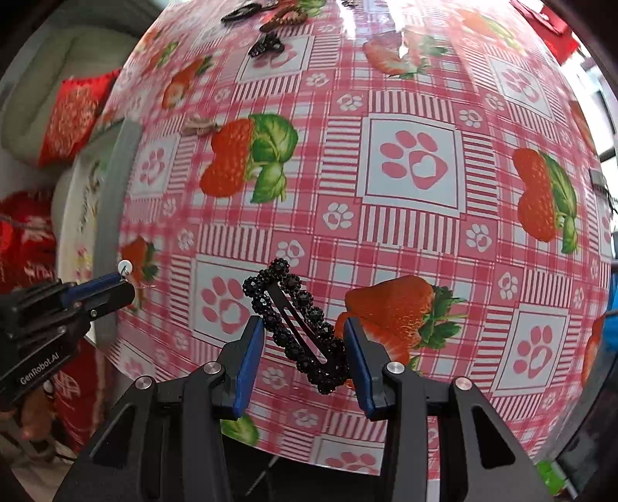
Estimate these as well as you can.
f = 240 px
Q1. The spot at [289, 173] is it farther from camera than the spot at [359, 366]? Yes or no?
A1. yes

Q2. how far away is the spot at [116, 231] from the camera in this shot
In centimeters, please. Number only.
A2. 21.8

Q3. Please give distance of the spot at [245, 197] from the spot at [359, 366]. In centimeters, please. Number only.
A3. 14.4

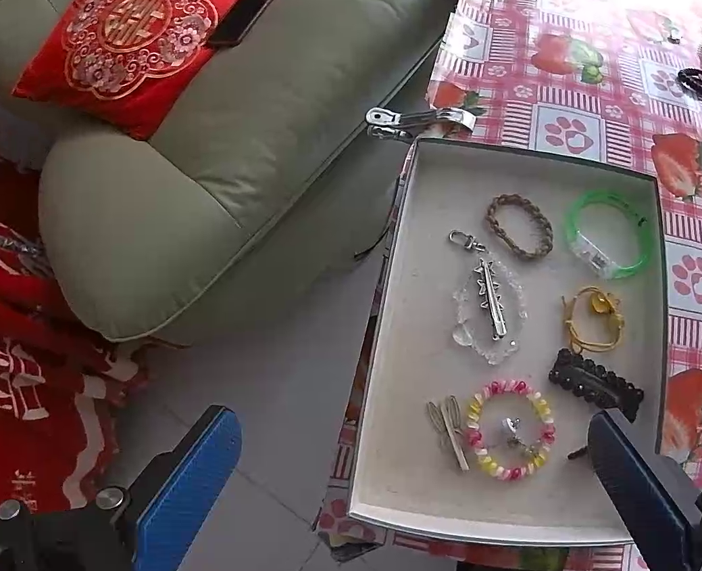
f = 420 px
Q4. The spot at [358, 207] is it farther from camera than the spot at [566, 396]? Yes or no?
A4. yes

Q5. how far away is the spot at [195, 8] from the camera in this shot
In centimeters, please. Number only.
A5. 60.6

Q6. Please give distance of the spot at [484, 468] from the spot at [538, 507]. In centimeters, please. Number only.
A6. 5.4

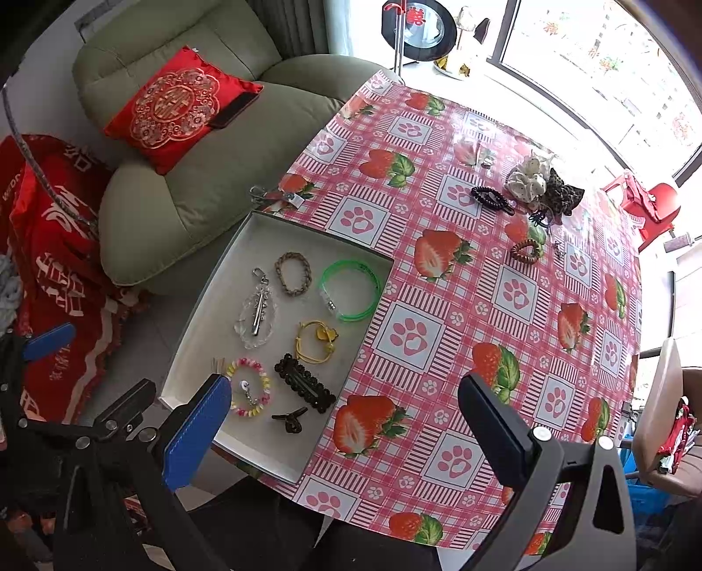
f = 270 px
Q7. The spot at [281, 388] is it farther from camera than the spot at [200, 181]? Yes or no?
A7. no

Q8. how far away is the spot at [122, 391] from the camera in this shot
In centimeters, please. Number only.
A8. 84.7

Q9. Please give distance of the spot at [281, 388] from the spot at [196, 114]. In centimeters, please. Number only.
A9. 79.0

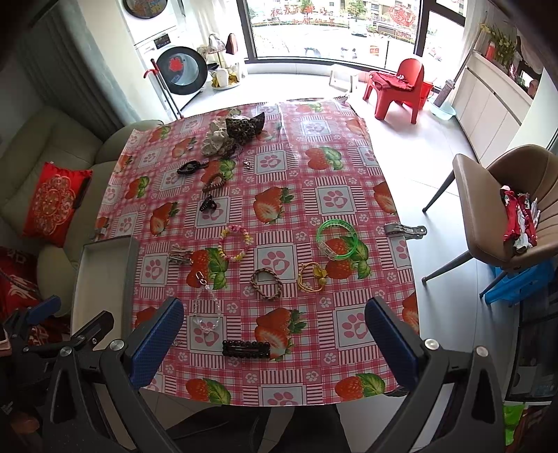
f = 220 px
Q10. The spot at [254, 350] is it farther from camera than the spot at [147, 131]? Yes or no?
A10. no

Q11. how far away is the spot at [376, 166] from the camera in this shot
In centimeters, please. Number only.
A11. 44.3

Q12. Please give distance of the spot at [412, 160] from the spot at [147, 131]. In centimeters, please. Number only.
A12. 149.1

